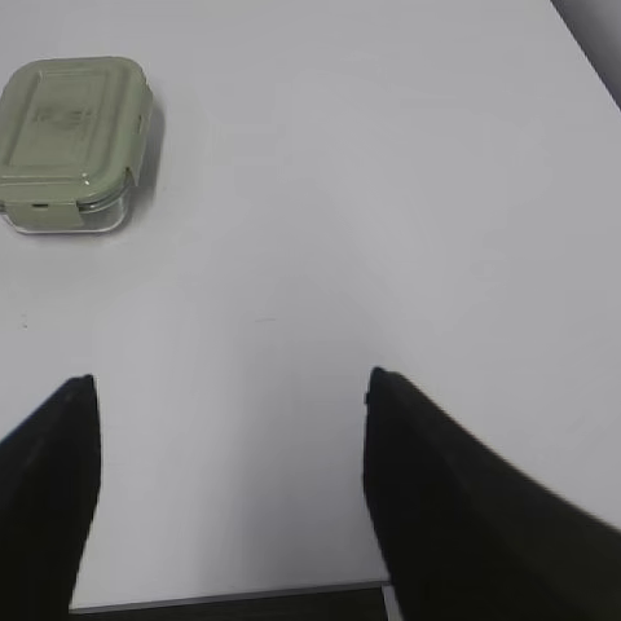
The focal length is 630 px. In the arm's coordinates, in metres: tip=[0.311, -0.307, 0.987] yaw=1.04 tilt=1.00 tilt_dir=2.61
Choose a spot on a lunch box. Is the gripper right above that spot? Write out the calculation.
Lunch box: at (60, 123)
Going straight down, the gripper lands at: (222, 592)
Error right in the picture ≈ -0.108 m
Error up in the picture ≈ 0.281 m
Picture right, in the arm's axes = (cos(yaw), sin(yaw)) = (cos(1.04), sin(1.04)) = (0.506, 0.862)
Picture up, in the arm's axes = (-sin(yaw), cos(yaw)) = (-0.862, 0.506)
Move = error right * picture right + error up * picture up = -0.108 * (0.506, 0.862) + 0.281 * (-0.862, 0.506) = (-0.297, 0.049) m
Target = tip + move = (0.311, -0.307) + (-0.297, 0.049) = (0.014, -0.258) m
Distance to move = sqrt((-0.297)^2 + 0.049^2) = 0.301 m
Lined up (within 0.02 m)? 0.301 >= 0.02, so no
